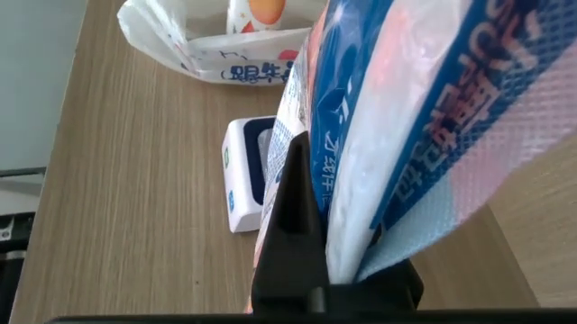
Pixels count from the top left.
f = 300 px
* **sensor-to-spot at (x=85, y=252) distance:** 237 mm
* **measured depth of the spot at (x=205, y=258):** 257 mm
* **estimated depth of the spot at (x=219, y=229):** 273 mm
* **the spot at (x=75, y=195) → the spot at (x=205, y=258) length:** 129 mm
